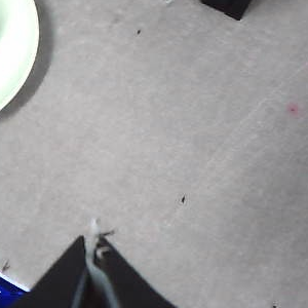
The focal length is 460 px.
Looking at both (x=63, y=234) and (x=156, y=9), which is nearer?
(x=63, y=234)

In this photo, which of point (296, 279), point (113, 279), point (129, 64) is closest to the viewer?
point (113, 279)

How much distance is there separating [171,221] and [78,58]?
0.17 metres

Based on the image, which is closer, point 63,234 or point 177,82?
point 63,234

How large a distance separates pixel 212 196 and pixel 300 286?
0.10 metres

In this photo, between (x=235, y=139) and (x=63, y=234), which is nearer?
(x=63, y=234)

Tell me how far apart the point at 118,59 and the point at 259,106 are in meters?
0.14

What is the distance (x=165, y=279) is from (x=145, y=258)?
0.02m

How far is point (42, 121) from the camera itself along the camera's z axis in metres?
0.41

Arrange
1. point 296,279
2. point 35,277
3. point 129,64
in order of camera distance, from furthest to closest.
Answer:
1. point 129,64
2. point 296,279
3. point 35,277

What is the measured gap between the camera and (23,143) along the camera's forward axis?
402 millimetres

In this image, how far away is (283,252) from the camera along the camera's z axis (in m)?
0.41

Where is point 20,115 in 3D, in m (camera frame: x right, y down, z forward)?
(-0.121, -0.035, 0.408)

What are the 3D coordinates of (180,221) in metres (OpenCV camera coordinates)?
(0.022, 0.058, 0.407)

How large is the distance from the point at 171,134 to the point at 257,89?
0.304 ft

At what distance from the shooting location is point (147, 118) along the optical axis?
1.395 ft

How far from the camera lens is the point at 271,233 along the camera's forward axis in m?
0.42

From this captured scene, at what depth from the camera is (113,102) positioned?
1.392 ft

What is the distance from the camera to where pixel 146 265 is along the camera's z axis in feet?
1.29

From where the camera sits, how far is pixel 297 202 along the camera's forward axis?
426 mm

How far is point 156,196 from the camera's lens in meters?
0.41

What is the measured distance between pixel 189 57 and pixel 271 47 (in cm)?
7.9

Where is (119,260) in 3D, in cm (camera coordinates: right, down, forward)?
(-0.8, 2.6, 11.3)
